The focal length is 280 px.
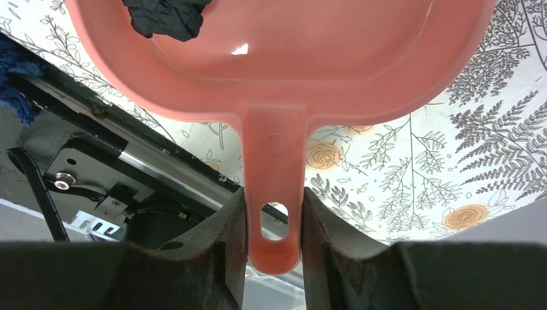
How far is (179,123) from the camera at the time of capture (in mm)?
194

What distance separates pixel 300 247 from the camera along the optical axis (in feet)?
0.422

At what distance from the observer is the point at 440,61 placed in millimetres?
103

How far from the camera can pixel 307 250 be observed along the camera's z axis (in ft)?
0.332

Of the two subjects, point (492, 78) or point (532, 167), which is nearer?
point (492, 78)

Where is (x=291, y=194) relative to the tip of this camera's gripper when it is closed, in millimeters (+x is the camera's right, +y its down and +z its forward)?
(7, -3, -29)

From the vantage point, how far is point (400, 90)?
11.2 cm

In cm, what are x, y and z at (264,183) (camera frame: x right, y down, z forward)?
(-0.5, 1.1, 11.9)

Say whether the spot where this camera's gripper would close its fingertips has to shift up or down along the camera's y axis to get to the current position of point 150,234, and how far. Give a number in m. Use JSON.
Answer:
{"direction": "down", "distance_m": 0.040}

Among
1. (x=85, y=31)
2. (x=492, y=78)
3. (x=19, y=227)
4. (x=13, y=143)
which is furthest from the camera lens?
(x=19, y=227)

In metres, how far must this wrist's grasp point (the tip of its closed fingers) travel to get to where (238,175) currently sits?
0.085

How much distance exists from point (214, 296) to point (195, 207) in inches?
7.56

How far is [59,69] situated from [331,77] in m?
0.164

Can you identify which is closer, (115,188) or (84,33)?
(84,33)

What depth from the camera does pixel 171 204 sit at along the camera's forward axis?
23.2cm

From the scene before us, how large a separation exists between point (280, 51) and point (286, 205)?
0.068 m

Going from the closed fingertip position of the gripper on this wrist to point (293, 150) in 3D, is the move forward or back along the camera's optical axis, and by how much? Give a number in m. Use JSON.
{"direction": "back", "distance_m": 0.035}

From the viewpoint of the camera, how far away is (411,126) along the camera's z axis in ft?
0.657

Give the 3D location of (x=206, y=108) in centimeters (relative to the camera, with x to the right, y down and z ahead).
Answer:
(-2.8, -2.0, 11.2)

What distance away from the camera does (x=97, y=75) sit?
0.554 ft

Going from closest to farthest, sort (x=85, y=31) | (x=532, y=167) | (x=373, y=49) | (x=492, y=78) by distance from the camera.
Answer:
(x=85, y=31), (x=373, y=49), (x=492, y=78), (x=532, y=167)

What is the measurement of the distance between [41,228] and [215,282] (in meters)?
0.301

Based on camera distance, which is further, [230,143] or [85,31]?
[230,143]

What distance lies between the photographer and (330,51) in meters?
0.123

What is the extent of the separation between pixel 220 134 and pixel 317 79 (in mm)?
97

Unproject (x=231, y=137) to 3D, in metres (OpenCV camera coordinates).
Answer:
(-0.032, -0.015, 0.203)

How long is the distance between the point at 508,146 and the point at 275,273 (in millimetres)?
211
